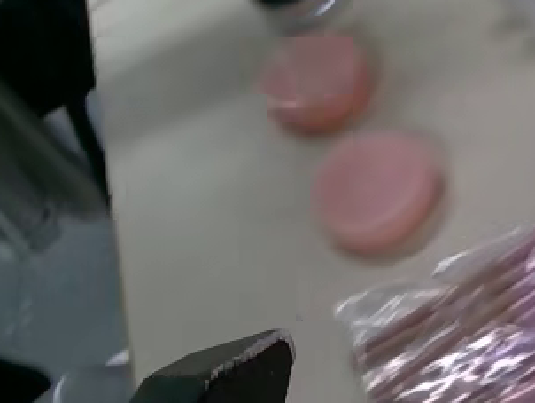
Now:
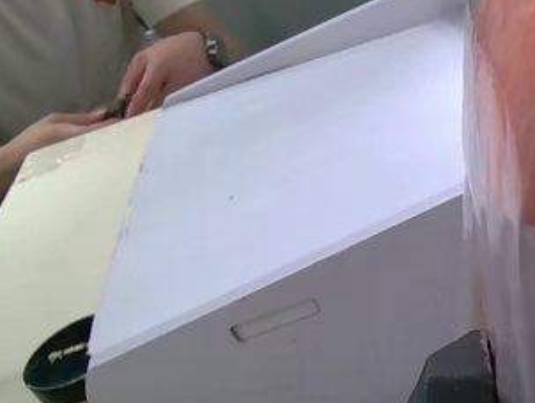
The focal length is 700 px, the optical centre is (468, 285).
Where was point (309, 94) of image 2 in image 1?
out of view
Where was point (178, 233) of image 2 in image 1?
out of view
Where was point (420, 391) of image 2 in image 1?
on the gripper
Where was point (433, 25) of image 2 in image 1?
out of view
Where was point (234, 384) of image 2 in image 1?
out of view
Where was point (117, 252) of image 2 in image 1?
out of view
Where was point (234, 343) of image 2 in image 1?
out of view
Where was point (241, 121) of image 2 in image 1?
out of view
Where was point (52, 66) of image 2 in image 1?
out of view
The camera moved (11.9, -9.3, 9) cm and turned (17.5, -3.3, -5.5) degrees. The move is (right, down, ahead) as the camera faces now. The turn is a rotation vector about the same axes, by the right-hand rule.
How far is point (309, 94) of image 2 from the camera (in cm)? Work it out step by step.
In image 1: out of view, so can't triangulate
Estimated depth ≈ 24.5 cm
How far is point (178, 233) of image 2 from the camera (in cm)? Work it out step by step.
In image 1: out of view, so can't triangulate
Estimated depth ≈ 18.7 cm
